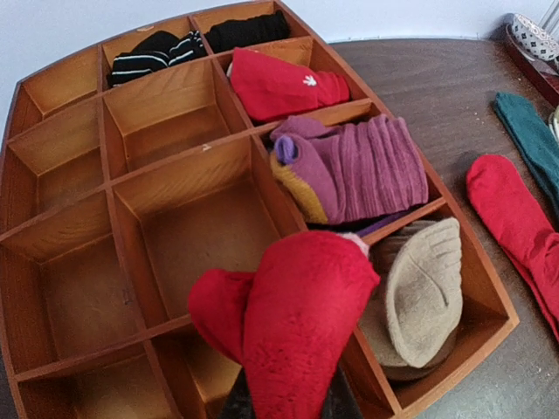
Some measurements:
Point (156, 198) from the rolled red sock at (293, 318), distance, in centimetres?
My estimate is 13.1 cm.
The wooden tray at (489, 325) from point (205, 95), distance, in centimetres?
My estimate is 25.6 cm.
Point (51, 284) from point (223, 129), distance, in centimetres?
My estimate is 17.0 cm.
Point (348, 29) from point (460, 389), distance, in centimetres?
My estimate is 39.5 cm.
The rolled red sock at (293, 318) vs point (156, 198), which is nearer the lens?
The rolled red sock at (293, 318) is closer.
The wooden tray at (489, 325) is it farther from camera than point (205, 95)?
no
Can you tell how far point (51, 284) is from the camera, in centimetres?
15.1 cm or so.
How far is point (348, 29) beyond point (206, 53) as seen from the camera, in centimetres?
It's 12.4 cm farther away.
